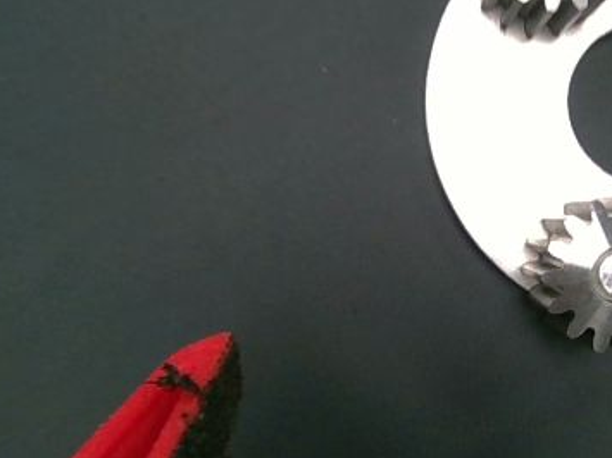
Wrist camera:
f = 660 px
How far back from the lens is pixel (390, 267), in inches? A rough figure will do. 8 inches
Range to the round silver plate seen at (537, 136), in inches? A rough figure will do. 7 inches
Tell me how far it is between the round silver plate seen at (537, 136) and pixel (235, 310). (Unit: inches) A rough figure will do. 4 inches
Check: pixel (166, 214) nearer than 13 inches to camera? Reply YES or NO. YES
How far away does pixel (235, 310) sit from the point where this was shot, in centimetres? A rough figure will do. 21 centimetres
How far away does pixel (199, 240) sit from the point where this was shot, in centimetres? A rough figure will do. 21 centimetres
